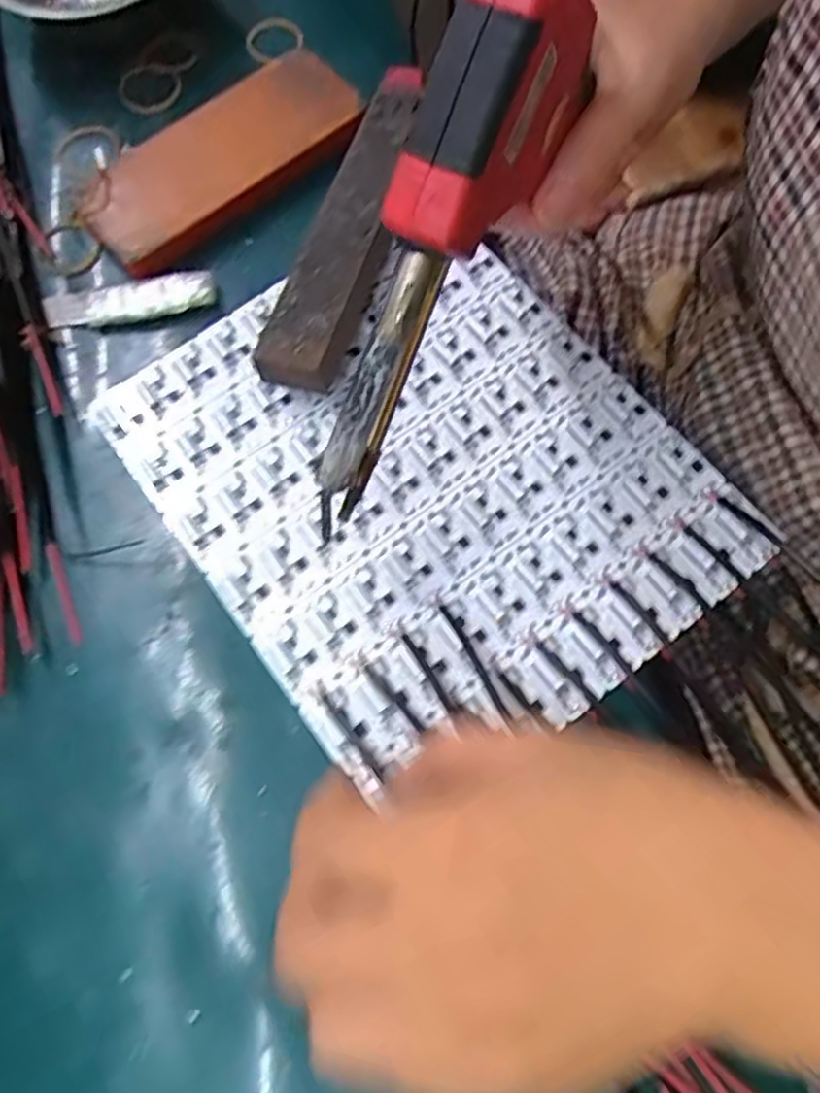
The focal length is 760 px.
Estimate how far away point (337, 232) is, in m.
0.348
